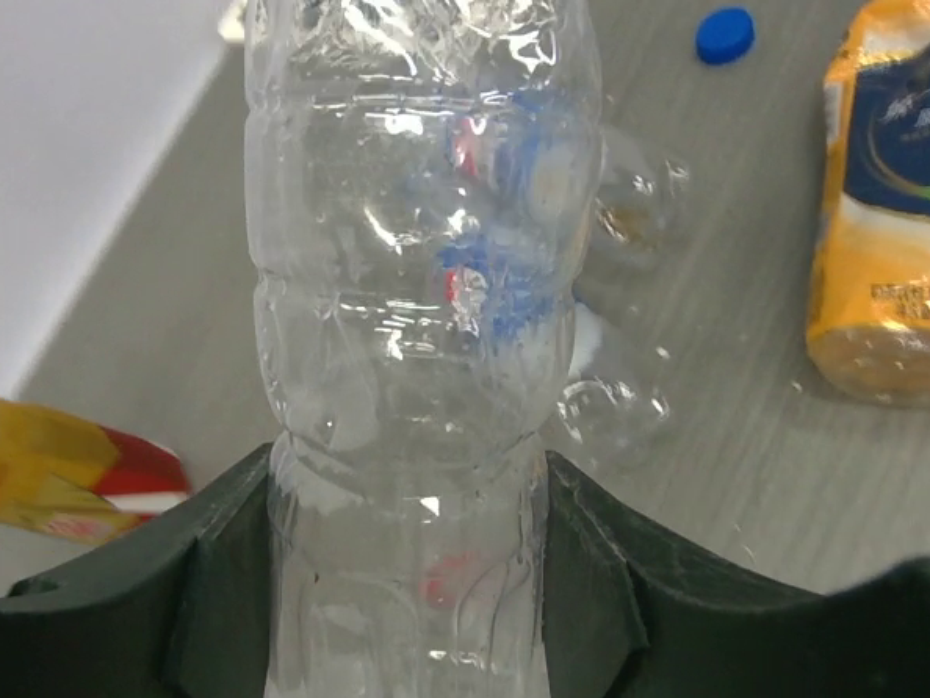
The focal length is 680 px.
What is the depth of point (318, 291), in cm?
10.5
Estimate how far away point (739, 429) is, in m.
0.309
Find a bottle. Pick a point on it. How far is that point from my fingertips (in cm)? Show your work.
Where the fingertips would meet: at (403, 461), depth ≈ 14.9 cm
Bottle: at (425, 141), depth ≈ 10.0 cm
Ahead = object depth − fingertip depth = 10.0 − 14.9 = -4.9 cm
Right of the fingertips ≈ 0.4 cm
Down from the fingertips ≈ -5.3 cm
Total distance = √(ahead² + right² + down²) = √((-4.9)² + 0.4² + (-5.3)²) = 7.2 cm
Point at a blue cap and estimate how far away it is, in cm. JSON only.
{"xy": [724, 39], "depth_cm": 37.4}
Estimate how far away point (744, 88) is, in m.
0.370
